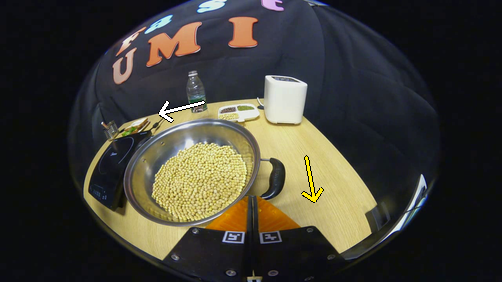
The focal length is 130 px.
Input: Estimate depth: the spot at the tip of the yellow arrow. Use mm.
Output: 182 mm
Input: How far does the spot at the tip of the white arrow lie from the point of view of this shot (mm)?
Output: 567 mm
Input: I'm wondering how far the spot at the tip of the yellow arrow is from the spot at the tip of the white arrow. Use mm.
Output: 817 mm
